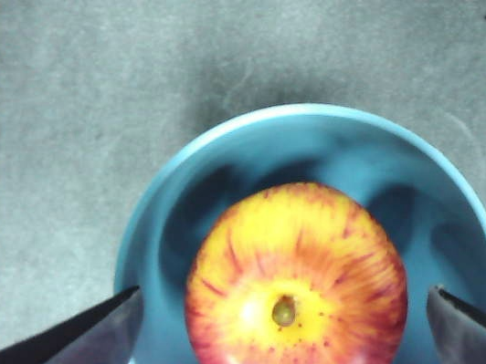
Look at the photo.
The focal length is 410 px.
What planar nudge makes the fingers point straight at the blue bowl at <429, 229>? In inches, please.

2.1 inches to the right, 0.5 inches up

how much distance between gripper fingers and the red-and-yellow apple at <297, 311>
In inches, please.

~0.5 inches

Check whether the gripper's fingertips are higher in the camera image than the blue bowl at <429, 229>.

no

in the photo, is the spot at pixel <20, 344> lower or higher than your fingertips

lower

